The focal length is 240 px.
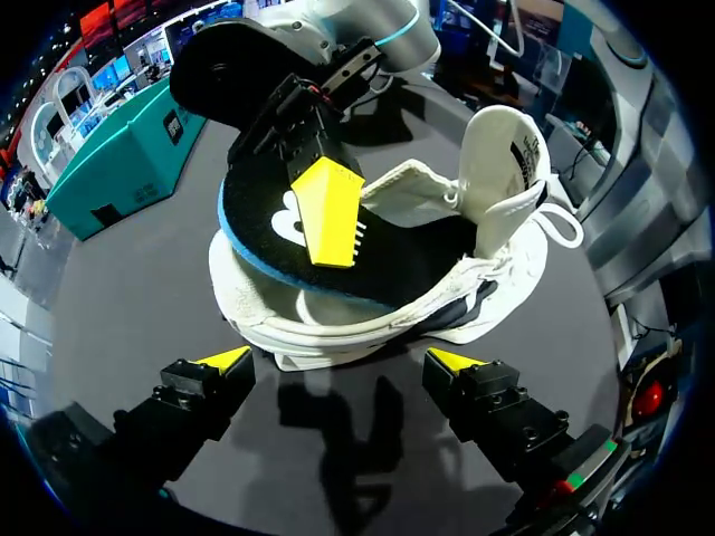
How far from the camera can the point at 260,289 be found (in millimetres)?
100

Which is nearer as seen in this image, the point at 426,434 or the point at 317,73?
the point at 317,73

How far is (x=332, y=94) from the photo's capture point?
10.4cm

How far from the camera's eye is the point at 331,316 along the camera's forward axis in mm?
116

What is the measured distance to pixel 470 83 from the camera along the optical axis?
233.3cm

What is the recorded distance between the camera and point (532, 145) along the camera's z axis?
62 millimetres

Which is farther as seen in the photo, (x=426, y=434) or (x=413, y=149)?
(x=413, y=149)

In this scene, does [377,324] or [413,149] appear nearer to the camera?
[377,324]

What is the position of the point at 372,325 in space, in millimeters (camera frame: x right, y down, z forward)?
(10, 27, 108)

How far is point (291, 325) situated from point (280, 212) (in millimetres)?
52

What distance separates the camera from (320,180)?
0.272ft

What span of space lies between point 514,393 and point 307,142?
12.8cm

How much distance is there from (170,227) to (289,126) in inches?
9.92

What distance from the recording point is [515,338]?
0.185 meters

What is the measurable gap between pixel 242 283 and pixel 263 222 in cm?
3.2

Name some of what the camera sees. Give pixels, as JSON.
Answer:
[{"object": "black insole", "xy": [413, 262]}]

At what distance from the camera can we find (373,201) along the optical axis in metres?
0.131

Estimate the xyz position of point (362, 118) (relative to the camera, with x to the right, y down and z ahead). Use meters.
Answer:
(0.021, -0.258, 0.353)
